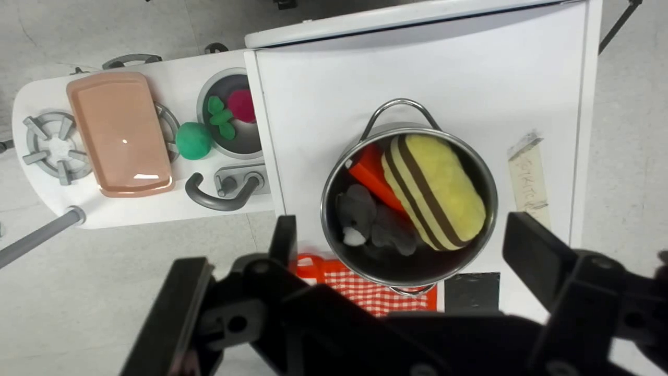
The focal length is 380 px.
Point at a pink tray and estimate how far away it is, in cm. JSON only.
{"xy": [120, 136], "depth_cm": 68.8}
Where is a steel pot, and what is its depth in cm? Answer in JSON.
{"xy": [402, 269], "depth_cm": 29.4}
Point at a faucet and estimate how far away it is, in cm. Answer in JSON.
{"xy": [224, 200], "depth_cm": 57.9}
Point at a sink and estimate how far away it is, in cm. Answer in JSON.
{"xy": [229, 149], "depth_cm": 70.0}
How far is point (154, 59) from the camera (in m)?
0.702
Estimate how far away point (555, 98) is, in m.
0.290
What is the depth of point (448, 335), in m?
0.089
